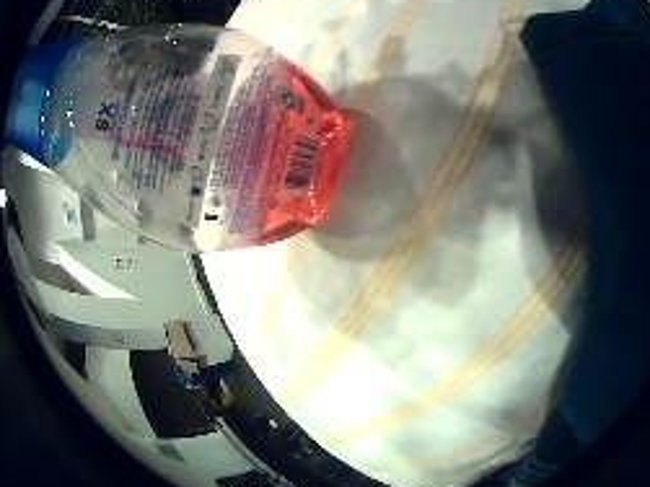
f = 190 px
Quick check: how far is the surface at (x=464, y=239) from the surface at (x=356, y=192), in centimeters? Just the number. 6
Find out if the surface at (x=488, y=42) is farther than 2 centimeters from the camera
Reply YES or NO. YES
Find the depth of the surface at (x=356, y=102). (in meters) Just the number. 0.10
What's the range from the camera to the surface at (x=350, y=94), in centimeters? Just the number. 10
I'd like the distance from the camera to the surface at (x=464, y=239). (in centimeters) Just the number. 7
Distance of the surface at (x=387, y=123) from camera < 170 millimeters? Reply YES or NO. YES
